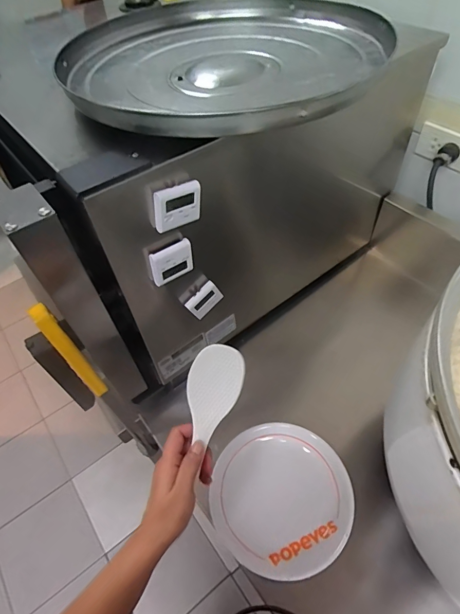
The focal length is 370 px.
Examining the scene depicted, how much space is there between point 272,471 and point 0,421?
1.31 meters

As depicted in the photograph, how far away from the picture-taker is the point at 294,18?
65.8 cm

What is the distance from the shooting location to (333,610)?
0.76 meters

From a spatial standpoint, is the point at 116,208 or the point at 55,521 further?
the point at 55,521

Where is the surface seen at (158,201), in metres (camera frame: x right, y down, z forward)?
(-0.083, -0.121, 0.425)

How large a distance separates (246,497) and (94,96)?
650 mm

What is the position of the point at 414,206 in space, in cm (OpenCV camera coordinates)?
(42.2, -22.9, 84.5)

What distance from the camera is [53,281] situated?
63.4 centimetres

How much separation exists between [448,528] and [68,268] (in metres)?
0.67

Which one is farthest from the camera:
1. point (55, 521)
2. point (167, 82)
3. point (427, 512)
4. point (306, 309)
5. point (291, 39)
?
point (55, 521)

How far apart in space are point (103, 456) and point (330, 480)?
1043 mm

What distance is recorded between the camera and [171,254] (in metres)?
0.48

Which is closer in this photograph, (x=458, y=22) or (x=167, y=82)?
(x=167, y=82)

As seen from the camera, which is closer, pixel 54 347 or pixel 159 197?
pixel 159 197

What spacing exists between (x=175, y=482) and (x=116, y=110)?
1.350 ft

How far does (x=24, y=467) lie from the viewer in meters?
1.34

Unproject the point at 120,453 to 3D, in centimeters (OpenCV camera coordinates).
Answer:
(-41.4, 55.1, 135.9)

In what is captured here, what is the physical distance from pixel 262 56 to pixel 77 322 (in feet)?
2.04

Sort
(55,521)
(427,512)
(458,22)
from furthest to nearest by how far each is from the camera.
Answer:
(55,521) > (458,22) > (427,512)

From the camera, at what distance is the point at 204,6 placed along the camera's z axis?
678mm

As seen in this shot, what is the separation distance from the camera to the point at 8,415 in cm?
146.0

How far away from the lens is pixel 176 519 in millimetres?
376

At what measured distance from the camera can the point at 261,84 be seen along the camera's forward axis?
0.54m
